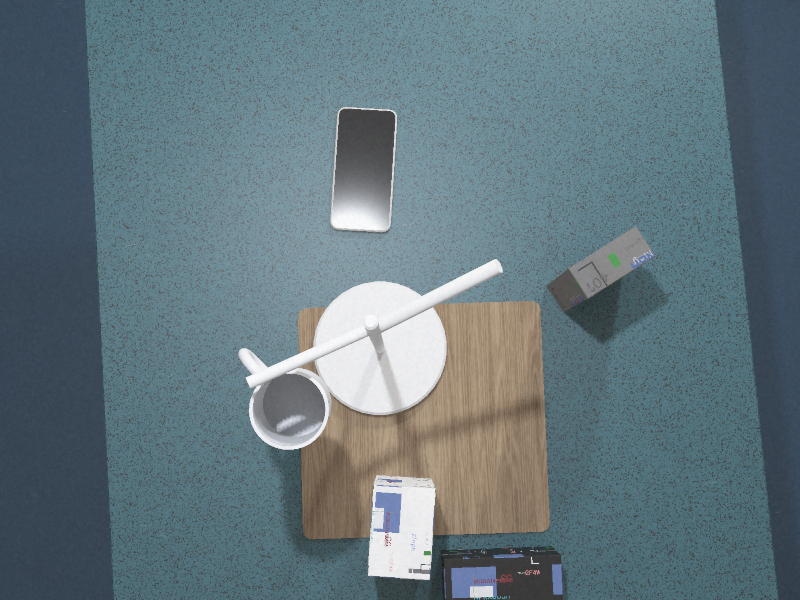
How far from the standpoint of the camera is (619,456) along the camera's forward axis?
1.287 meters

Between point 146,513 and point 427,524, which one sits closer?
point 427,524

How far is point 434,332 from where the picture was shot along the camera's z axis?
4.212ft

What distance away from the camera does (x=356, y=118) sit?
1317 mm

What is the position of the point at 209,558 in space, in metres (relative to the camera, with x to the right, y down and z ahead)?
(-0.226, 0.307, 1.275)

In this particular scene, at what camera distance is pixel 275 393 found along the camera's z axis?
1054mm

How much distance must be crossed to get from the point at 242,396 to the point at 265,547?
0.594 feet

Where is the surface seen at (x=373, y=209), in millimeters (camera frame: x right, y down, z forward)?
(-32, -110, 1306)

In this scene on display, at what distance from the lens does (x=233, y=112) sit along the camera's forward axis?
1326 mm

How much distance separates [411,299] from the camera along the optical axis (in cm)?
128.8

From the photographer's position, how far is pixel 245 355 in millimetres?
970

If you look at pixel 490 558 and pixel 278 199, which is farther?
pixel 278 199

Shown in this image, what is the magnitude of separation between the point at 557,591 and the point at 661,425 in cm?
24.1

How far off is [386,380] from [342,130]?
31.0 cm

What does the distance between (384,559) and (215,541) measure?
255 millimetres

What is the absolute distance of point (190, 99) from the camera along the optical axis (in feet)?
4.356

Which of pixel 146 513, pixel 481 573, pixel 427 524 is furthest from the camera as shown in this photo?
pixel 146 513
